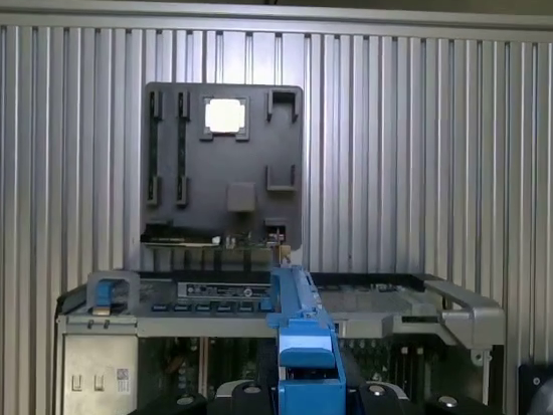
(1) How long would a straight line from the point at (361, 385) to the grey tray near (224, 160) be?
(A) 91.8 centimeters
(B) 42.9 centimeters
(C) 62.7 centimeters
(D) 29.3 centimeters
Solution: (B)
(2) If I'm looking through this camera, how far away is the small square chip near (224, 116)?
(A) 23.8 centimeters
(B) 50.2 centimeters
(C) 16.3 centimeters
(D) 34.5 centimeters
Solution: (B)
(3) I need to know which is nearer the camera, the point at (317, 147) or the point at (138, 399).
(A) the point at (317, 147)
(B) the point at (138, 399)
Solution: (B)
